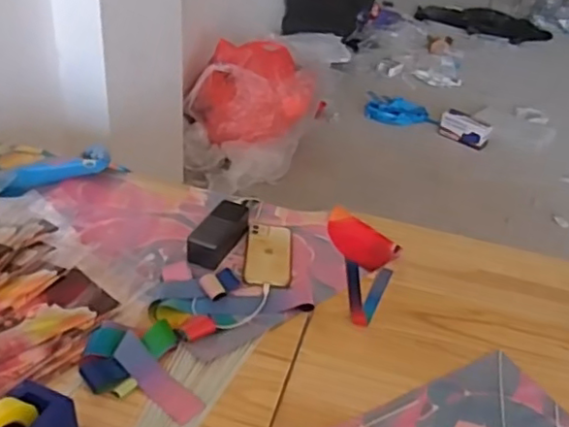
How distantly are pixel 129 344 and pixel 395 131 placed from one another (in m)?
1.868

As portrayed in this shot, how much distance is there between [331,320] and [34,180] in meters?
0.576

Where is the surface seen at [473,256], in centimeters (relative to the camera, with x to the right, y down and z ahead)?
(34.1, 7.7, 108.8)

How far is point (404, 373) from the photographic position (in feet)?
2.781

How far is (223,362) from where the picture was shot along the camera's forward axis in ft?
2.739

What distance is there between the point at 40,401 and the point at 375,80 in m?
2.456

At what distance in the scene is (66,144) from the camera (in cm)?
154.2

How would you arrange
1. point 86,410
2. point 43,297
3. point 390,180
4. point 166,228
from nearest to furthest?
point 86,410 → point 43,297 → point 166,228 → point 390,180

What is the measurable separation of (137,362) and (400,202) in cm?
146.7

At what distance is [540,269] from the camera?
3.456 feet

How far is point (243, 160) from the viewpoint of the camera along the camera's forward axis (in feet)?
6.951

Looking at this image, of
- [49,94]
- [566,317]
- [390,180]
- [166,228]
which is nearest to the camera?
[566,317]

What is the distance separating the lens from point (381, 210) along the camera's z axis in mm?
2105

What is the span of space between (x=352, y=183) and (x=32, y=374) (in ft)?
4.973

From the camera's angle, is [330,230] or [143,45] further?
[143,45]

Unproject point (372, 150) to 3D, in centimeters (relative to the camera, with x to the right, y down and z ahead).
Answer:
(33.4, -23.5, 227.1)

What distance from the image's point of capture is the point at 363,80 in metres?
2.792

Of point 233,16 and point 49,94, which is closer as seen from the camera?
point 49,94

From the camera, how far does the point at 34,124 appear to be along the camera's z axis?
58.47 inches

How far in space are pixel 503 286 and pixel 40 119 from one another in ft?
3.689

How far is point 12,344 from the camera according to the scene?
79.3 centimetres

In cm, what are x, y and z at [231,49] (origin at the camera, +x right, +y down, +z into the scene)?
(-18.1, -56.7, 210.6)

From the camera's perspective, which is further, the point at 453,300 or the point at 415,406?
the point at 453,300
